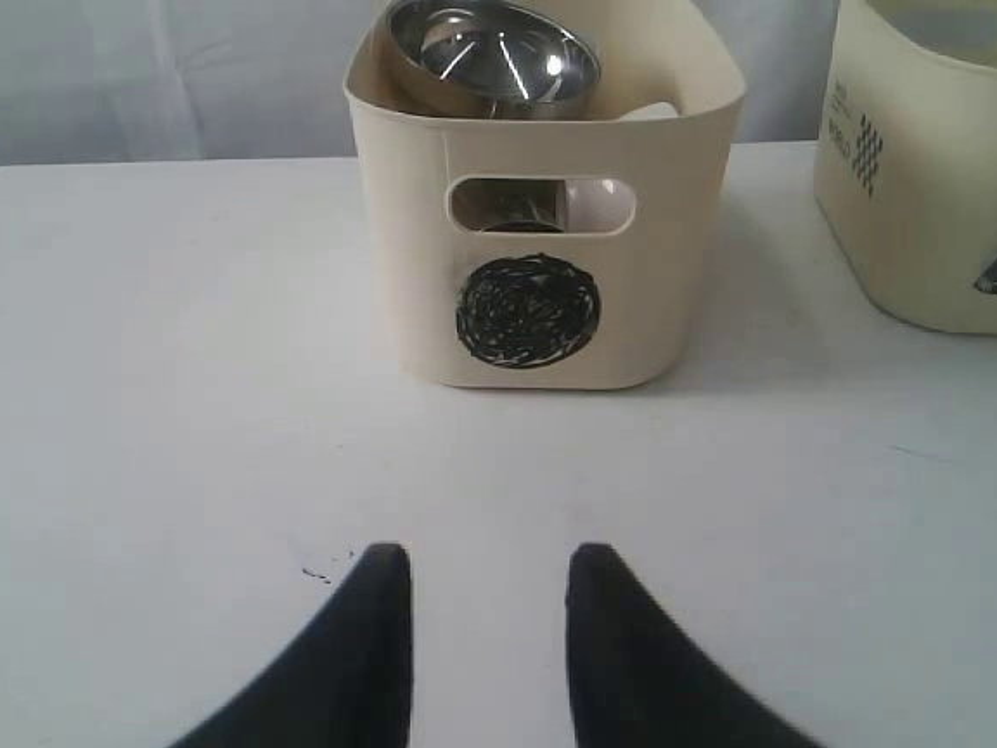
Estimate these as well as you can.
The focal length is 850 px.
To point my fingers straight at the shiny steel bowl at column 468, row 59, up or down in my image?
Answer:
up
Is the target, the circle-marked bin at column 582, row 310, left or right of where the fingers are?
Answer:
right
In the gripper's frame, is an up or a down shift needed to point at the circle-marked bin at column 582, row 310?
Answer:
down
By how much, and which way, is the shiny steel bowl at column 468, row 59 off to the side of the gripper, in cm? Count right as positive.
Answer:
-0.7
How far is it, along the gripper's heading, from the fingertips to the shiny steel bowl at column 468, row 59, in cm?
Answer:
41.0
